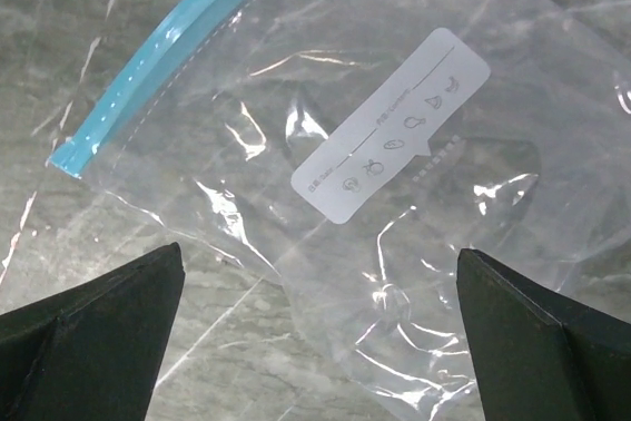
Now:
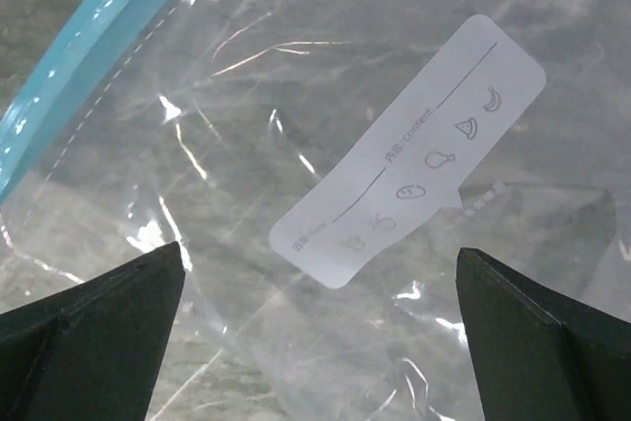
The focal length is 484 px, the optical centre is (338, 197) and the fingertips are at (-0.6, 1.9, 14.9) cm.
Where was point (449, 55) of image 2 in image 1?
[420, 54]
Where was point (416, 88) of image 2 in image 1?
[398, 77]
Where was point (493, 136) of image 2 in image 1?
[452, 107]
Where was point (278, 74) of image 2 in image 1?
[299, 74]
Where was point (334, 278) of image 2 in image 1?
[339, 214]
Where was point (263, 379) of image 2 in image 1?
[277, 322]
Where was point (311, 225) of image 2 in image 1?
[321, 171]
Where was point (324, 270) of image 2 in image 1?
[332, 207]
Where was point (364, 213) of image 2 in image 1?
[360, 159]
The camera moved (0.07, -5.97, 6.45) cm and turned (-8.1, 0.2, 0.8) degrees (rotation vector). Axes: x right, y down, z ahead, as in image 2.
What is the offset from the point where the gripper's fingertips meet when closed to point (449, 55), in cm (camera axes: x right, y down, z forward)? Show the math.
Match in image 1: (420, 54)
Lens distortion: small
Without the rotation = (420, 54) rotated by (8.1, -0.2, -0.8) degrees = (420, -25)
Parallax in y = -25 - 55 = -80 px
Pixels from centre = -25 - 197 = -222 px
Depth = (focal length * move down - pixels from centre * move ahead) / parallax = (484 * (-5.97) - (-222) * 6.45) / (-80) = (-2889.48 - (-1431.9)) / (-80) = -1457.58 / (-80) = 18.2 cm
Right of the camera = (x - centre x) * depth / focal length = (449 - 338) * 18.2 / 484 = 4.2 cm
Down from the camera = (y - centre y) * depth / focal length = (55 - 197) * 18.2 / 484 = -5.3 cm
From the fingertips = (right, down, depth) - fingertips = (4.2, -5.3, 18.2) - (-0.6, 1.9, 14.9) = (4.8, -7.2, 3.3) cm
Between the fingers? no
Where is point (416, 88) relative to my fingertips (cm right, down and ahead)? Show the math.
Match in image 1: (398, 77)
Lens distortion: small
Without the rotation = (398, 77) rotated by (8.1, -0.2, -0.8) degrees = (397, 0)
Parallax in y = 0 - 88 = -88 px
Pixels from centre = 0 - 197 = -197 px
Depth = (focal length * move down - pixels from centre * move ahead) / parallax = (484 * (-5.97) - (-197) * 6.45) / (-88) = (-2889.48 - (-1270.65)) / (-88) = -1618.83 / (-88) = 18.4 cm
Right of the camera = (x - centre x) * depth / focal length = (416 - 338) * 18.4 / 484 = 3.0 cm
Down from the camera = (y - centre y) * depth / focal length = (88 - 197) * 18.4 / 484 = -4.1 cm
From the fingertips = (right, down, depth) - fingertips = (3.0, -4.1, 18.4) - (-0.6, 1.9, 14.9) = (3.6, -6.0, 3.5) cm
Between the fingers? no
